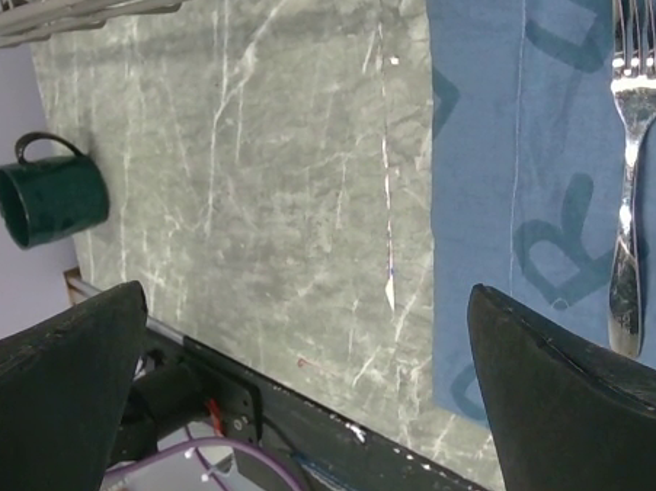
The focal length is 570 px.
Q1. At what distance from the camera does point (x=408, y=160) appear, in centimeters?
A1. 31.9

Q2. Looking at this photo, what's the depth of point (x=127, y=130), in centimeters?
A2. 53.1

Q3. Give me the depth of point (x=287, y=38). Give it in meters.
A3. 0.355

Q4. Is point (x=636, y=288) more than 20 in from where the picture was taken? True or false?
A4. False.

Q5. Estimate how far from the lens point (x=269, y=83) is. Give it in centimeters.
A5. 37.9

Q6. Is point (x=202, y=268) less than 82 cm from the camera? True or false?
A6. True.

